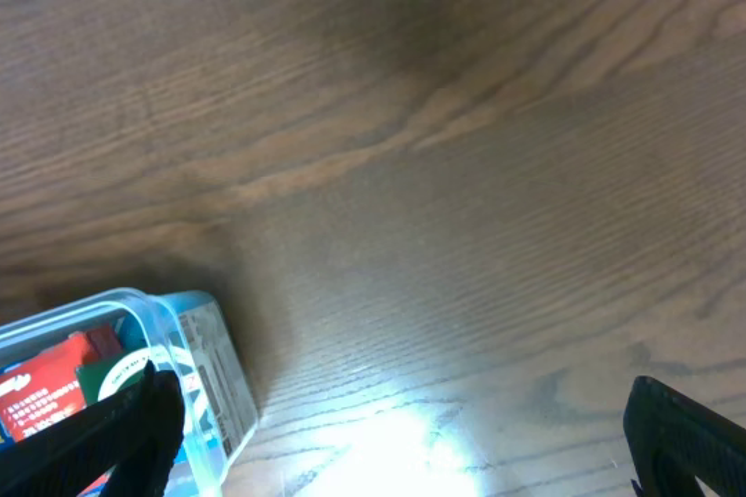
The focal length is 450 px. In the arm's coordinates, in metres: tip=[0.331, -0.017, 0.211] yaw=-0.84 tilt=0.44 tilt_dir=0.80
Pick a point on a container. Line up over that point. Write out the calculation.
Container: pixel (169, 325)
Going straight down, the gripper lands at: (415, 300)
Error right in the image ≈ -0.138 m
Error up in the image ≈ -0.008 m
Image right, in the arm's axes = (cos(yaw), sin(yaw)) = (cos(-0.84), sin(-0.84)) = (0.667, -0.745)
Image up, in the arm's axes = (-sin(yaw), cos(yaw)) = (0.745, 0.667)
Move = error right * image right + error up * image up = -0.138 * (0.667, -0.745) + (-0.008) * (0.745, 0.667) = (-0.098, 0.097) m
Target = tip + move = (0.331, -0.017) + (-0.098, 0.097) = (0.233, 0.080) m
Length of the move = sqrt((-0.098)^2 + 0.097^2) = 0.138 m
Lined up already (within 0.02 m)? 0.138 >= 0.02, so no
